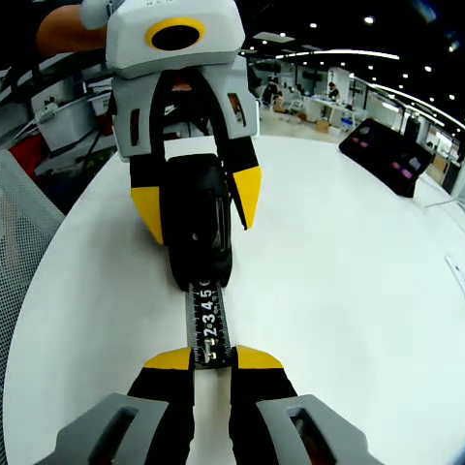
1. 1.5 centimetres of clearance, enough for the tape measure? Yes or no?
No
